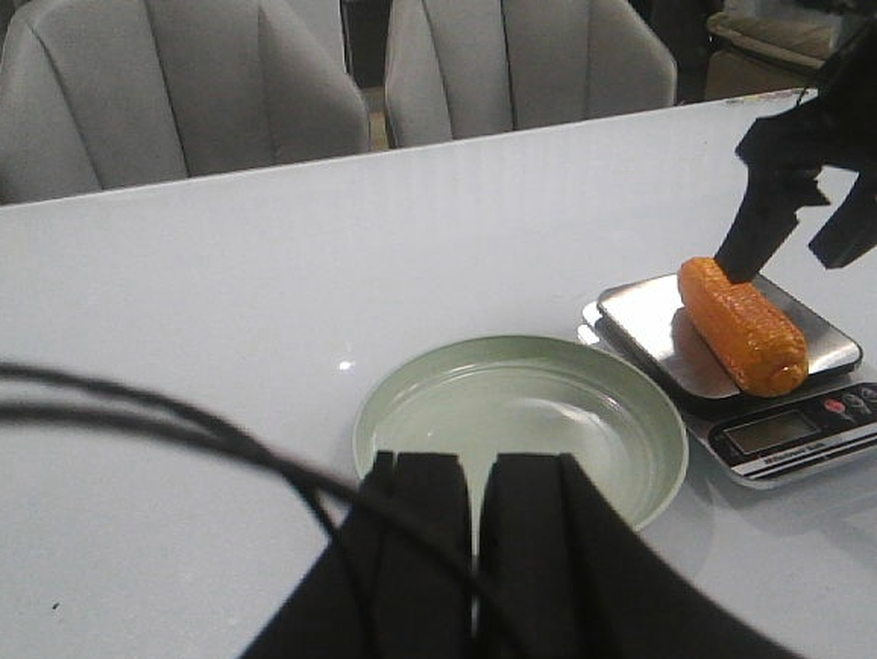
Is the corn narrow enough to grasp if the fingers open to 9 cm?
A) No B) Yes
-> B
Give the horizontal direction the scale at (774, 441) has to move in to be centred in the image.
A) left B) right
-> A
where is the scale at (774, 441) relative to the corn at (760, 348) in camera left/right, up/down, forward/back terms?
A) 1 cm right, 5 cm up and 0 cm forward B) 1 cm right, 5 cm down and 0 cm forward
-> B
